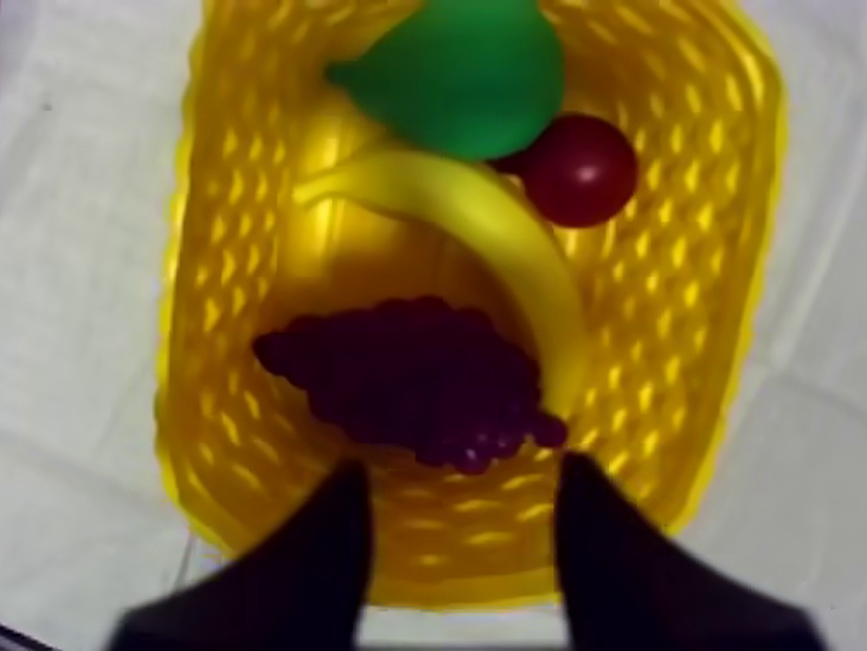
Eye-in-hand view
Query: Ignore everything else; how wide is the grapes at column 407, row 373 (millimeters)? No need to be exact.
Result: 60 millimetres
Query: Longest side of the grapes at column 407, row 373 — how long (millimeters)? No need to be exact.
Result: 120 millimetres
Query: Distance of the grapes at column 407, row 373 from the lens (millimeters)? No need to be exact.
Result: 242 millimetres
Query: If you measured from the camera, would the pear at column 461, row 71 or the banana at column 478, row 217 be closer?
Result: The pear
